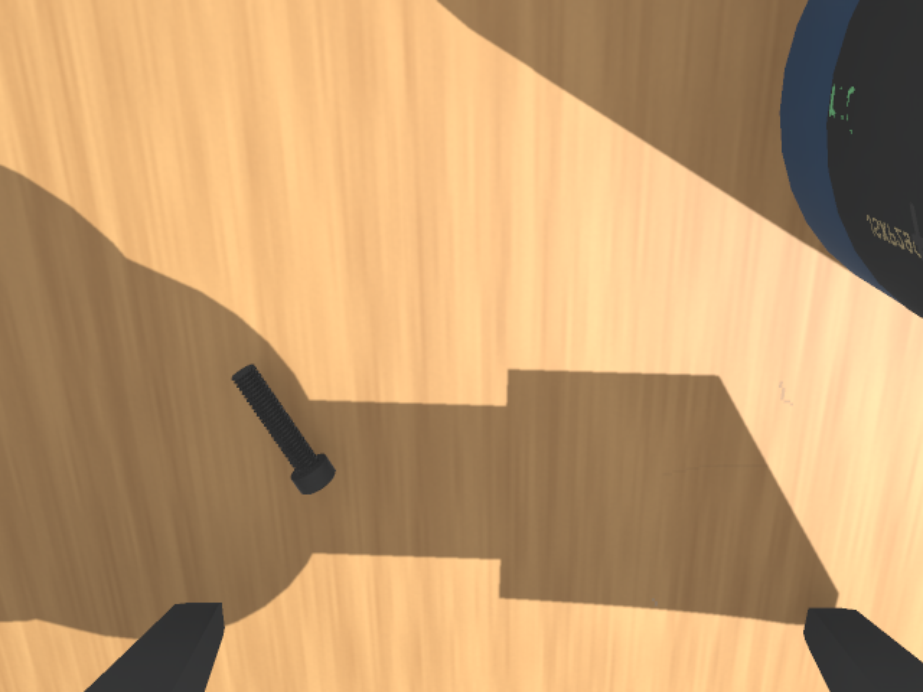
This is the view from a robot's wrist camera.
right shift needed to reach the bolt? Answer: No.
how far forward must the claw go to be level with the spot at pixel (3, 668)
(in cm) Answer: 0.6 cm.
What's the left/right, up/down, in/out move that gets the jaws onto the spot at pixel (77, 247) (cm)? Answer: 6.3 cm left, 6.0 cm up, 0.5 cm forward.
